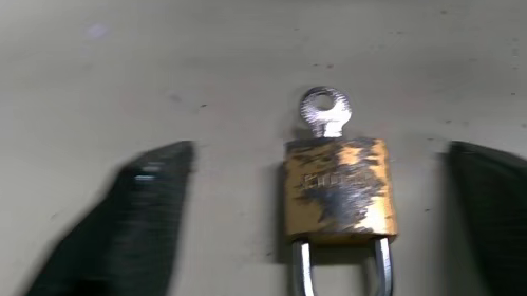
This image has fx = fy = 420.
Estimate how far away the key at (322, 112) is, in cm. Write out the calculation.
True size ≈ 1.2 cm
Edge pixels: (300, 112), (351, 112)
Size in pixels = 351 − 300 = 51 px
Distance = focal length × true size ÷ size in pixels = 420 × 1.2 ÷ 51 = 9.9 cm
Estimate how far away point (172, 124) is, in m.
0.10
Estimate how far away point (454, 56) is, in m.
0.11
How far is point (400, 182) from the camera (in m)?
0.10
